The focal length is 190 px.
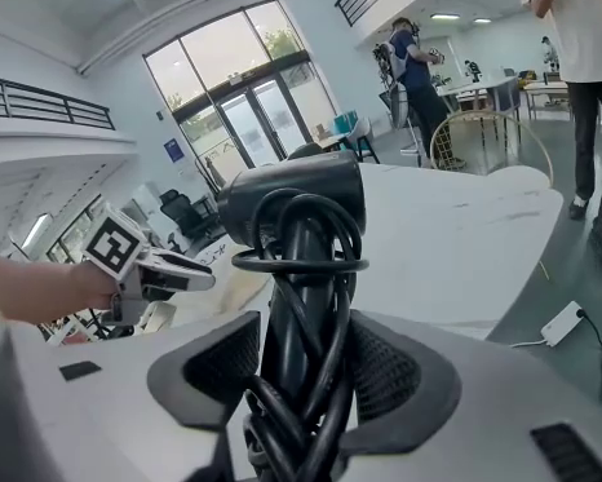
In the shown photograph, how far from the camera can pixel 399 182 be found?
0.413 m

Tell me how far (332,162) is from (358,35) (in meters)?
5.957

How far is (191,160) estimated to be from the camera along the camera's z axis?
12.178 ft

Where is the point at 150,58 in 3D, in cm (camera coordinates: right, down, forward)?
(-356.5, -405.9, 265.0)

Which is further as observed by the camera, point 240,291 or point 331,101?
point 331,101

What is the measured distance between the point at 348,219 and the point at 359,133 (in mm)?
2143

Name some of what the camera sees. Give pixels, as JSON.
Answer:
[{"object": "black cord", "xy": [308, 315]}]

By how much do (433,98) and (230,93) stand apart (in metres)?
4.164

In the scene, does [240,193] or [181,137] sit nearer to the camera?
[240,193]

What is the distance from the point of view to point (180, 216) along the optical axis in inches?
108.77

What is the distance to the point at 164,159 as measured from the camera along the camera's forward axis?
3.521 meters

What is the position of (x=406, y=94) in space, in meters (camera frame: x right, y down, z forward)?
(0.996, -1.338, 1.381)

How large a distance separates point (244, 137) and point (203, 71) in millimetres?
1883

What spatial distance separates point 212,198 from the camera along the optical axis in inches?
162.41

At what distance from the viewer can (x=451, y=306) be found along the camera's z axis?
171 mm

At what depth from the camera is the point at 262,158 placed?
434.0cm

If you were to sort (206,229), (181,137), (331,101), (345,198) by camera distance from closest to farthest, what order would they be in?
(345,198), (206,229), (181,137), (331,101)

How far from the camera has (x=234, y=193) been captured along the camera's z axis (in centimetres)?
12.5
